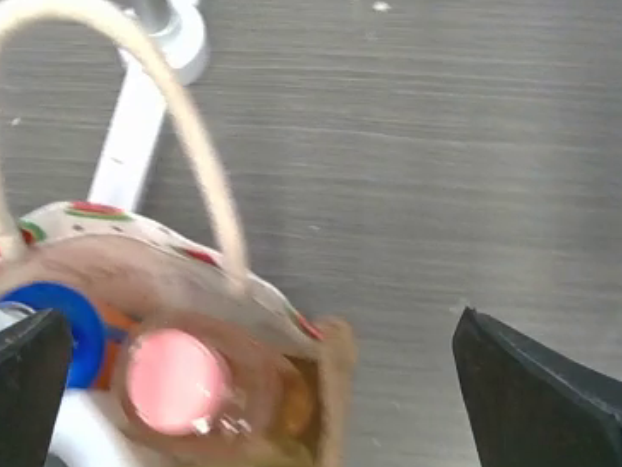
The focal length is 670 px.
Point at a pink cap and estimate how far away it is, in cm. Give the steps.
Position in the image: (178, 380)
Edge pixels: (125, 381), (228, 381)
Span in the image = 228 - 125 = 103 px
Physical span ≈ 3.3 cm
Depth = focal length * physical span / span in the image = 670 * 3.3 / 103 = 21.5 cm
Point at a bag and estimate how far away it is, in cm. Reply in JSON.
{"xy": [117, 255], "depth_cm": 31.8}
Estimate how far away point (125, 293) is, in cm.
35.4
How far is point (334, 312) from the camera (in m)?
0.41
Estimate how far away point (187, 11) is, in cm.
43.2
